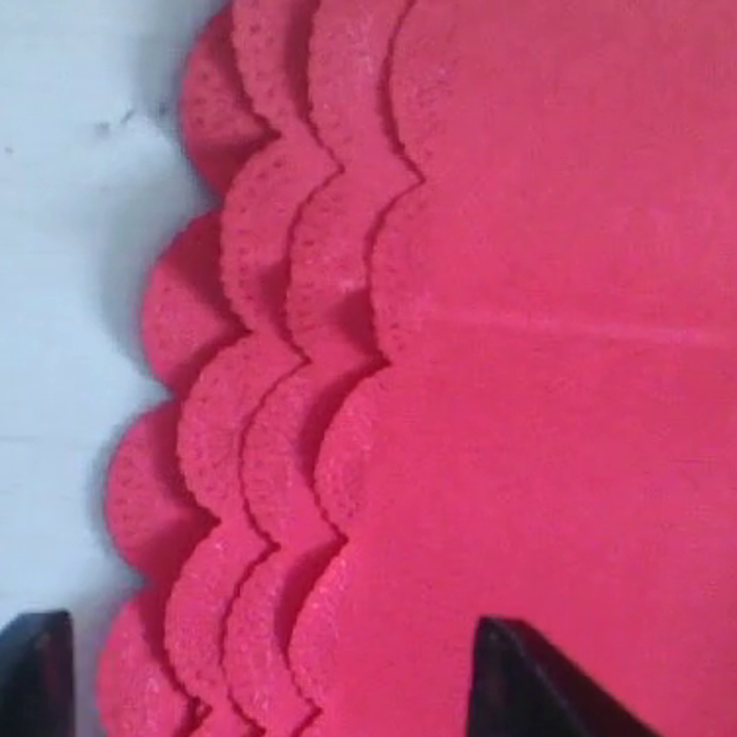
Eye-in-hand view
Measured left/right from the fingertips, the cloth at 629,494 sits 8.0 centimetres right.
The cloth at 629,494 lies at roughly 22.2 centimetres from the camera.
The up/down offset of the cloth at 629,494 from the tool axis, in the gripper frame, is 2.1 centimetres down.
